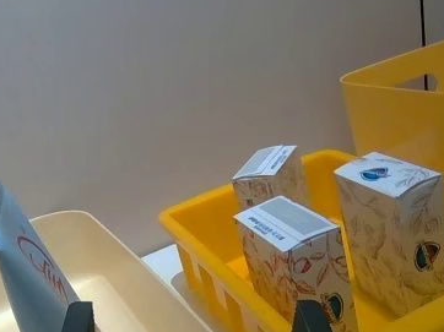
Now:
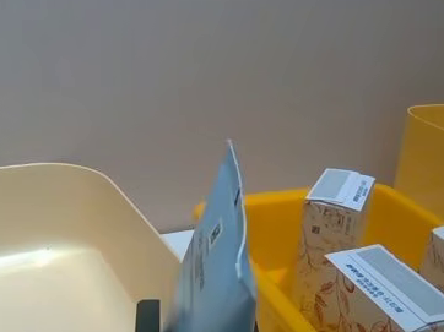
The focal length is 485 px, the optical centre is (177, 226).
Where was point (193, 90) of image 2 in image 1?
[141, 123]
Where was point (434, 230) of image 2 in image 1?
[336, 171]
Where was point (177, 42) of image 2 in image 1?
[114, 90]
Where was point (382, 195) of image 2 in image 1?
[328, 159]
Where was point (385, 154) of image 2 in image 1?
[346, 123]
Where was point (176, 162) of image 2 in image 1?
[149, 185]
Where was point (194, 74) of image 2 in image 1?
[138, 110]
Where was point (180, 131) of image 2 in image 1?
[144, 159]
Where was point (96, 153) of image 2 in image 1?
[79, 197]
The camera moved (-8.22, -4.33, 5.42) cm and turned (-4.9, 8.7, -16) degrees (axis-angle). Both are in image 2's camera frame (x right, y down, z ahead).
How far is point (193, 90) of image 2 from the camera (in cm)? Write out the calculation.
In image 1: (141, 123)
Lens distortion: small
Corrected for the turn = (141, 123) rotated by (4.9, -8.7, 16) degrees = (102, 60)
Disparity in x = 102 - 193 = -91 px
Pixels from centre = 102 - 177 = -75 px
Depth = (focal length * move right - pixels from centre * move ahead) / disparity = (485 * (-8.22) - (-75) * 5.42) / (-91) = (-3986.7 - (-406.5)) / (-91) = -3580.2 / (-91) = 39.3 cm
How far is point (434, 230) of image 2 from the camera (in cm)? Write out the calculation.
In image 1: (336, 171)
Lens distortion: small
Corrected for the turn = (336, 171) rotated by (4.9, -8.7, 16) degrees = (274, 167)
Disparity in x = 274 - 434 = -160 px
Pixels from centre = 274 - 177 = 97 px
Depth = (focal length * move right - pixels from centre * move ahead) / disparity = (485 * (-8.22) - 97 * 5.42) / (-160) = (-3986.7 - 525.74) / (-160) = -4512.44 / (-160) = 28.2 cm
